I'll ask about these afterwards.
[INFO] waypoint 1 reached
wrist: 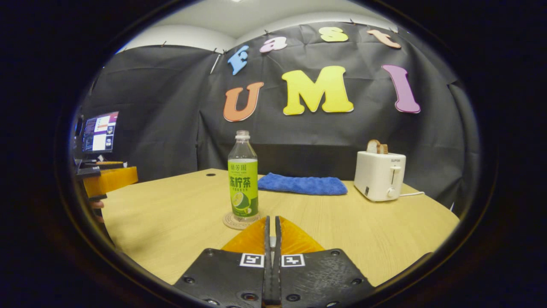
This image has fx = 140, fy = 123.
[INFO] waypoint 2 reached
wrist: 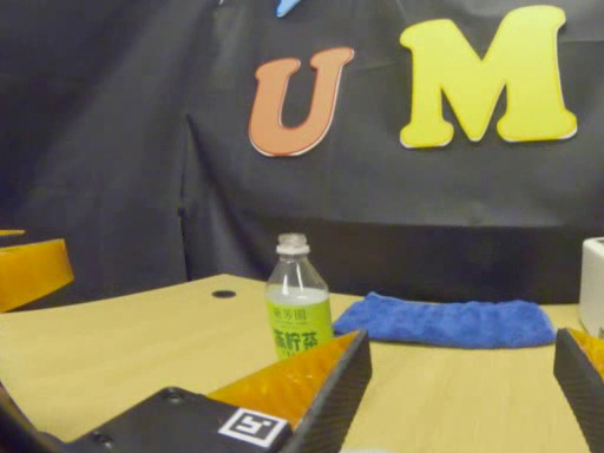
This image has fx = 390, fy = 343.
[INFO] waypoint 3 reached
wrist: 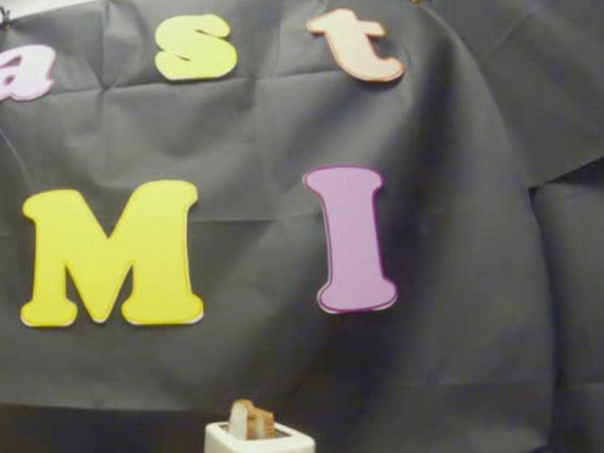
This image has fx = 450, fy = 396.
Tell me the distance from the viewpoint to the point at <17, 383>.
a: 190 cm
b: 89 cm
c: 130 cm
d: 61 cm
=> d
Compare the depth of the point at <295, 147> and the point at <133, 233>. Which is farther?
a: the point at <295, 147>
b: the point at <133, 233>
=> a
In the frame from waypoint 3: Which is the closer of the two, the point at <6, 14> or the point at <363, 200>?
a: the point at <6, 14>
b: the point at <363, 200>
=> b
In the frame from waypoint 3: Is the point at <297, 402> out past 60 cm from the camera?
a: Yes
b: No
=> a
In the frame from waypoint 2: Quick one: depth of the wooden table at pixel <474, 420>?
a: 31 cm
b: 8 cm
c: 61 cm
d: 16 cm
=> a
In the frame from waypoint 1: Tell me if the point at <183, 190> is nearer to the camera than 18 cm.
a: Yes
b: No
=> b
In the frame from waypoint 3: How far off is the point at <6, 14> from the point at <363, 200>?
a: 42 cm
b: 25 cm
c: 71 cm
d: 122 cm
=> d
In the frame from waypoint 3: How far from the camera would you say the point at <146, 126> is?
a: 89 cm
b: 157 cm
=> a
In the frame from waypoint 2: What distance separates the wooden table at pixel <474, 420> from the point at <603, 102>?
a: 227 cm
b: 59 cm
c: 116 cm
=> b
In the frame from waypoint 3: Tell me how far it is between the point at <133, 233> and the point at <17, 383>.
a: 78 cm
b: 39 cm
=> b
